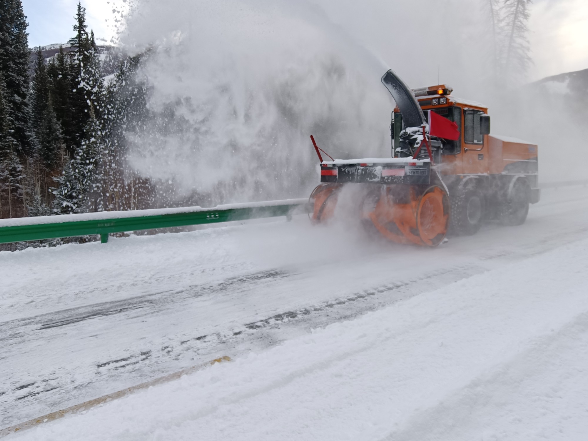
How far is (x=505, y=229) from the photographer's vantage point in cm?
905

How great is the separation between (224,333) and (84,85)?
751cm

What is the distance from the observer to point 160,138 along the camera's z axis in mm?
11305

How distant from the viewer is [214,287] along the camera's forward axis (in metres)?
4.72

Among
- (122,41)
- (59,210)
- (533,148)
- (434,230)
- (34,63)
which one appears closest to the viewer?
(434,230)

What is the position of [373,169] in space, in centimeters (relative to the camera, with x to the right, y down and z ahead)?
(137, -88, 670)

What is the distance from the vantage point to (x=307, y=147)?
14.8 m

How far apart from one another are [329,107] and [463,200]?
6188 millimetres

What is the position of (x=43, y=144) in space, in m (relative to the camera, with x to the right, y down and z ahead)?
(-22.14, -6.73, 34.22)

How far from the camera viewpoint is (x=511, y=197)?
30.2 feet

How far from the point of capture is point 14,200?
3359cm

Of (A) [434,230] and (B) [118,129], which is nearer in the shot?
(A) [434,230]

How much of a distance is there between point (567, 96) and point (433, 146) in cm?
4022

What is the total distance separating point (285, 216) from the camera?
32.2ft

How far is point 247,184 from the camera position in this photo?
1366cm

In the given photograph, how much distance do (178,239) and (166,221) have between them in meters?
0.44

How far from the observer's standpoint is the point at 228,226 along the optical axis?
8578 mm

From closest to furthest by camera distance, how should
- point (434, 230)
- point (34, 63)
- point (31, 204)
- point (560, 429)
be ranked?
point (560, 429), point (434, 230), point (31, 204), point (34, 63)

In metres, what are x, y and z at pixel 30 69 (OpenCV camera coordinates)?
(-26.61, -15.24, 39.16)

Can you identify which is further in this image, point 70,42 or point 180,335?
point 70,42

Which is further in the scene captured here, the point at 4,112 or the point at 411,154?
the point at 4,112

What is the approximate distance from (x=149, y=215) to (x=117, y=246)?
78 centimetres

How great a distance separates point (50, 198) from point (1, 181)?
4.02 meters
